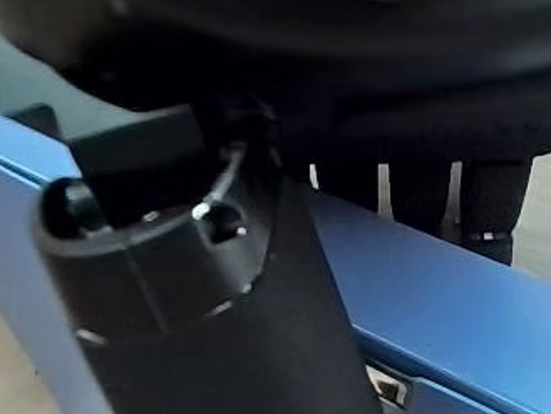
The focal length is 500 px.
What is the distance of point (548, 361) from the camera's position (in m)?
0.076

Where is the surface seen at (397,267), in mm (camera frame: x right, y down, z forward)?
(23, 11, 96)

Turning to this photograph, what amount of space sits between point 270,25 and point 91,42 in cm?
1.8

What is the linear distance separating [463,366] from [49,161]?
108mm

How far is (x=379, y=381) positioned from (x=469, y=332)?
18 millimetres

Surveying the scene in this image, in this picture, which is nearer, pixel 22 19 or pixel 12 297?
pixel 22 19

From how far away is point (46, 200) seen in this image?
6.7 cm

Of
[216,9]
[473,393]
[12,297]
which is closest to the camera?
[216,9]

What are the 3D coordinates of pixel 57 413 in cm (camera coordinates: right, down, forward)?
(-12.2, 11.7, 29.7)

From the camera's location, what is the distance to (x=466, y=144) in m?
0.074

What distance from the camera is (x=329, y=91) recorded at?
5.9 cm

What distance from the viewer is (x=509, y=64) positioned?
52 millimetres

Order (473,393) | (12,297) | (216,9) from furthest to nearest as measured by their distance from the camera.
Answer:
(12,297) → (473,393) → (216,9)

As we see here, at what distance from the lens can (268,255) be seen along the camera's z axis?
59mm

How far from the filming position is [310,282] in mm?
64

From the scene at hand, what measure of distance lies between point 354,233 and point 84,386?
0.160 metres

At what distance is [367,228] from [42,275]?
112 mm

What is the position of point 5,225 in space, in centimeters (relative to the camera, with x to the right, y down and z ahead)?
(-7.5, 0.7, 16.0)

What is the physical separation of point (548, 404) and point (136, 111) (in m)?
0.070

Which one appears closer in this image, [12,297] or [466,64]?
[466,64]

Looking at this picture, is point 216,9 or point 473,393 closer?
point 216,9

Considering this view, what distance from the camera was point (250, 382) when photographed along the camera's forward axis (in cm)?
6.0

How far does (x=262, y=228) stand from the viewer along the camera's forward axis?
0.193 feet
